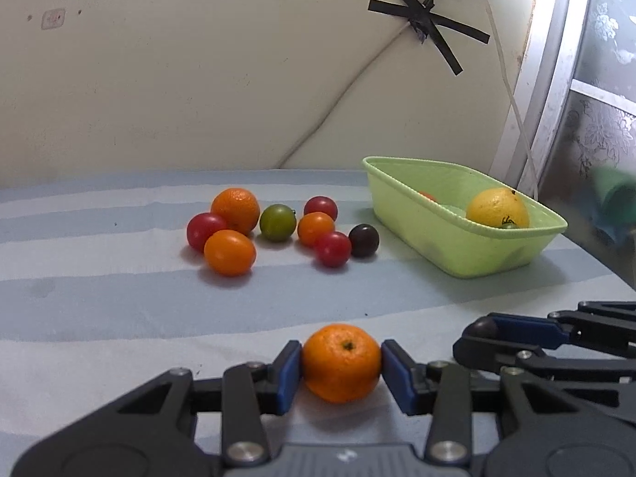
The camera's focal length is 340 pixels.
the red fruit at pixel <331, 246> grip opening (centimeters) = 2.5
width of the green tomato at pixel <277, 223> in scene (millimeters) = 28
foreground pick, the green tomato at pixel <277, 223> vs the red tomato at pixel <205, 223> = red tomato
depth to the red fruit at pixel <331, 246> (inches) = 9.1
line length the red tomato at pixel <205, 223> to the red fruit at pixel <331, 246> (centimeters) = 8.6
